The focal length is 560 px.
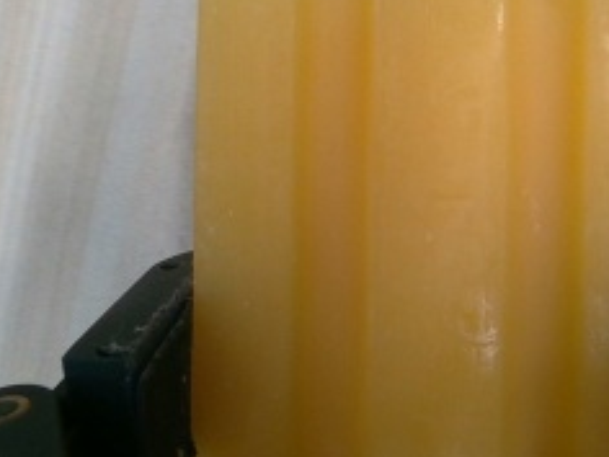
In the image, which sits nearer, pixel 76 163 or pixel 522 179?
pixel 522 179

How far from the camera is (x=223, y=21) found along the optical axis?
8.0cm

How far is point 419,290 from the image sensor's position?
0.073m

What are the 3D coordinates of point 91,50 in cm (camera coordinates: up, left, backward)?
(3.7, 4.4, -12.4)

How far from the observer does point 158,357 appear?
0.072 metres

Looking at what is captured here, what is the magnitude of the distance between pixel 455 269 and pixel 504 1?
1.44 inches

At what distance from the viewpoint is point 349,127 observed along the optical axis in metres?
0.076

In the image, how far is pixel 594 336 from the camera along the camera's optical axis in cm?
7.1

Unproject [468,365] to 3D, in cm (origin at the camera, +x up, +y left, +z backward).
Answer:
(-1.8, -2.2, -7.2)

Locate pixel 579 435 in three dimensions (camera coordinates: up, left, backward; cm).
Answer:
(-2.8, -3.7, -7.1)

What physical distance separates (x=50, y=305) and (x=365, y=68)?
8.7 centimetres

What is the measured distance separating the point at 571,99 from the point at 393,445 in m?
0.052

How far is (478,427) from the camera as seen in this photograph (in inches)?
2.81

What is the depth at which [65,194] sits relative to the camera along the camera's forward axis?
125mm

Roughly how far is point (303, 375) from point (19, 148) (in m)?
0.086

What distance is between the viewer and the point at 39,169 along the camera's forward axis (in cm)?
12.6

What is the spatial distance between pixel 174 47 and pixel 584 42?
0.267ft

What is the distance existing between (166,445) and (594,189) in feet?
0.216

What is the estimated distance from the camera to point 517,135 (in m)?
0.072

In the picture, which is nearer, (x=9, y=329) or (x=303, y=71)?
(x=303, y=71)
